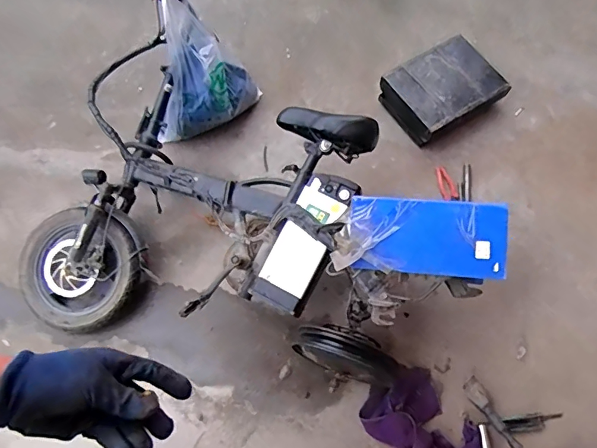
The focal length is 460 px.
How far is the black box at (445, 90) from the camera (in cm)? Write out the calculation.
Edges: (392, 118), (486, 60)
True size ≈ 35.5 cm
Apparent size = √((486 − 392)² + (118 − 60)²) = 110 px
Depth = focal length × true size ÷ apparent size = 460 × 35.5 ÷ 110 = 148.5 cm
